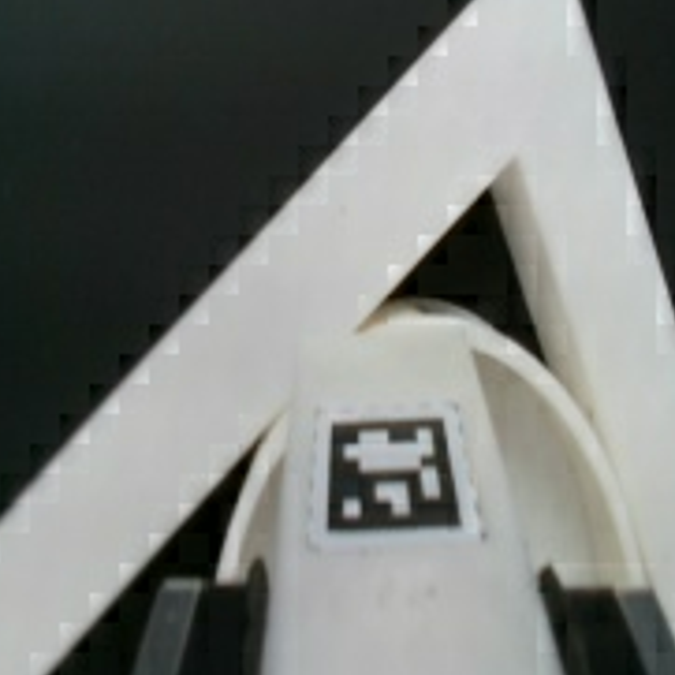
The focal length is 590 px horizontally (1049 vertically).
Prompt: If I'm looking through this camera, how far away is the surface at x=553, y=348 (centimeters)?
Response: 14 cm

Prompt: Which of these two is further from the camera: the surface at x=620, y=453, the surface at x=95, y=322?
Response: The surface at x=95, y=322

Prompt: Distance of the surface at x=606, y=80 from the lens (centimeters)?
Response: 15 cm

